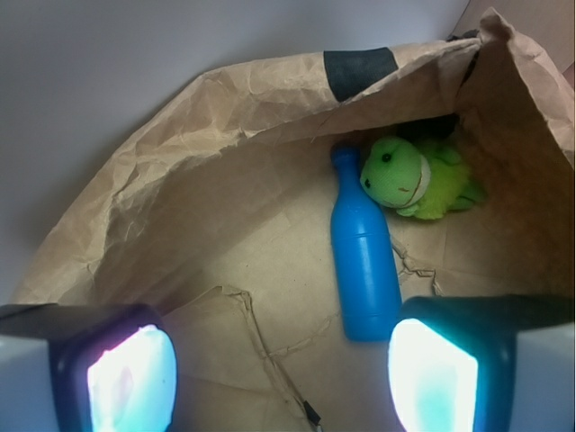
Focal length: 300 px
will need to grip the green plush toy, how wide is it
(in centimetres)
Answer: 4.2
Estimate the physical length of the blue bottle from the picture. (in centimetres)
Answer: 10.8
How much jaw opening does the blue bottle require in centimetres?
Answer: 3.1
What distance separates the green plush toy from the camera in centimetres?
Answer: 14.6
